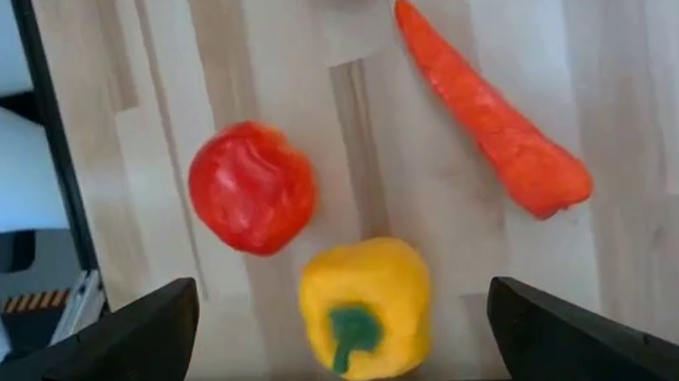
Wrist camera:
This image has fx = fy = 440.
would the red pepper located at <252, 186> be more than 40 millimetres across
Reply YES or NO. YES
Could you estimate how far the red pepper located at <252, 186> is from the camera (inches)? 9.6 inches
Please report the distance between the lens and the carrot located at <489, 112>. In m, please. 0.220 metres
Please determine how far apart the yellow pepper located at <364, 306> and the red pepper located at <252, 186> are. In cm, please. 9.1 centimetres
